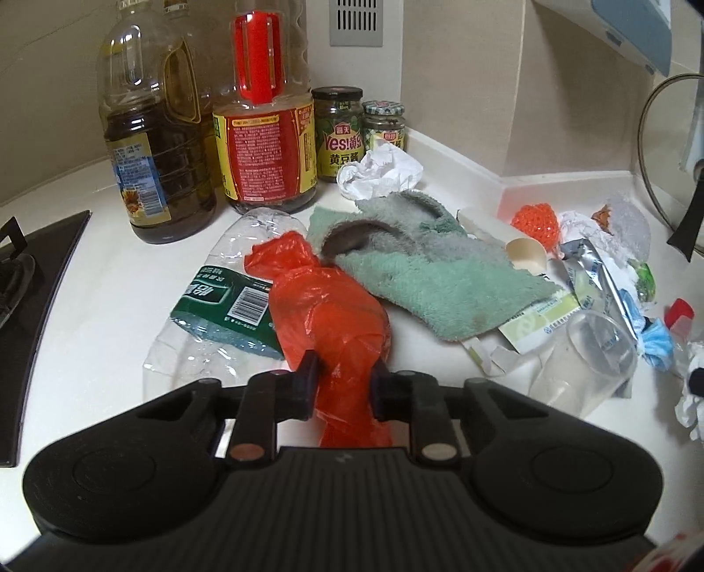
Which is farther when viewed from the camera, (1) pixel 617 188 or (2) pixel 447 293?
(1) pixel 617 188

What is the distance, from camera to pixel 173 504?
0.040 m

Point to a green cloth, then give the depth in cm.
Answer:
(435, 286), 19.5 cm

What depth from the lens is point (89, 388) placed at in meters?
0.185

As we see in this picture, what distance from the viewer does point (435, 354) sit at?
0.219 metres

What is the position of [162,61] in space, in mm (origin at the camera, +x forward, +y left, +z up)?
(234, 179, 215)

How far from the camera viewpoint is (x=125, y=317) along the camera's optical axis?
0.244 meters

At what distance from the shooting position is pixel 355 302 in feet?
0.528

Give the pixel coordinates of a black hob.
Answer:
(39, 286)

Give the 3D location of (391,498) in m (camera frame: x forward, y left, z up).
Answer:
(0.047, -0.008, -0.038)

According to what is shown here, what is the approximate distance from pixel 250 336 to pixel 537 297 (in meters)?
0.189

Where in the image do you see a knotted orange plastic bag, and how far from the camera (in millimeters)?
(325, 308), 155 millimeters

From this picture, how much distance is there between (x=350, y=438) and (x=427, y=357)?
0.107m

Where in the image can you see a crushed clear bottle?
(219, 299)

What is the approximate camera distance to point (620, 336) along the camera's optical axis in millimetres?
162

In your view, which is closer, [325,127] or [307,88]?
[307,88]

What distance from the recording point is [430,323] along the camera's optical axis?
0.197 m

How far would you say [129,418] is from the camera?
63 mm

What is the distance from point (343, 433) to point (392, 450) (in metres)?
0.074

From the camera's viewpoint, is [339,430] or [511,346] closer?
[339,430]

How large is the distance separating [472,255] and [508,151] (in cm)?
17.6
